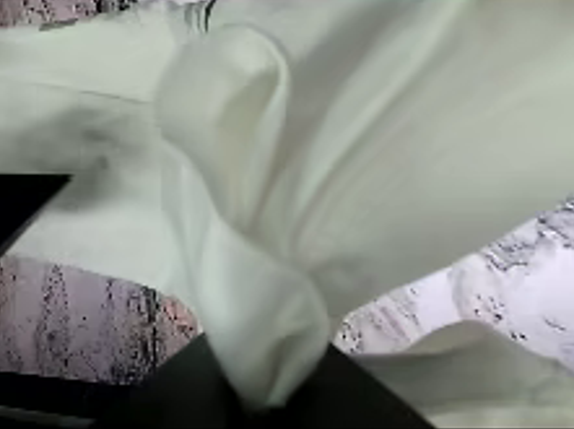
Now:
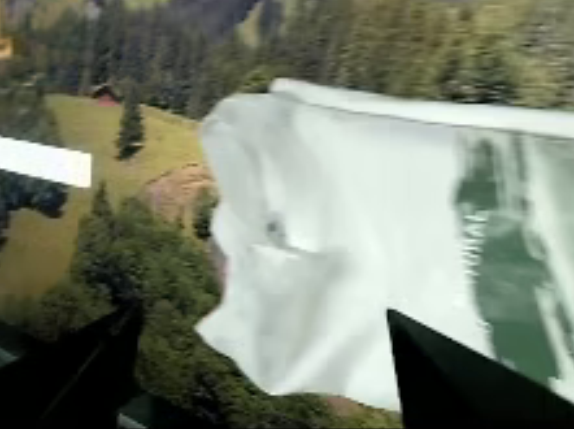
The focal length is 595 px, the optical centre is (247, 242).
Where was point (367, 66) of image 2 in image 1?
out of view
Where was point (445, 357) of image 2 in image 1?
on the gripper
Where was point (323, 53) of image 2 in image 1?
out of view
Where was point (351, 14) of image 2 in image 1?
out of view
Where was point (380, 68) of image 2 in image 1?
out of view
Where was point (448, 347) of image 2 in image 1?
on the gripper
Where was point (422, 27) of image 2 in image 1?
out of view
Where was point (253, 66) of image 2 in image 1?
out of view
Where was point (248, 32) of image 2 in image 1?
out of view
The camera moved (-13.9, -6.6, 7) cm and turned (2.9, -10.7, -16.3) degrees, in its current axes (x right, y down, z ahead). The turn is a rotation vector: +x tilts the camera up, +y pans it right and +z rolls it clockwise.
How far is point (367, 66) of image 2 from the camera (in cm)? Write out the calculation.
Same point in image 1: out of view, so can't triangulate
Depth ~ 37.3 cm
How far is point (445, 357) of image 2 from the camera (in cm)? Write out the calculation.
Same point in image 1: it moves with the camera, so can't triangulate
Depth ~ 13.1 cm
